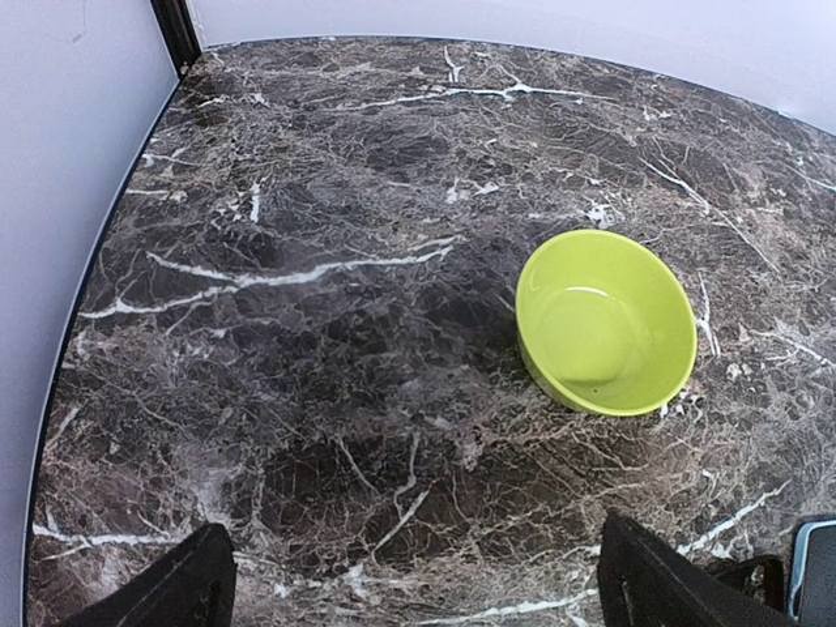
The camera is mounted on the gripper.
Ignoring left-right and up-down, how far ahead of the fingers along the tool axis is the green bowl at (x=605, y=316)? A rough figure will do. Don't use digits.
eighteen centimetres
Sideways distance, fingertips to the green bowl? A rough figure will do. Don't use digits.
twelve centimetres right
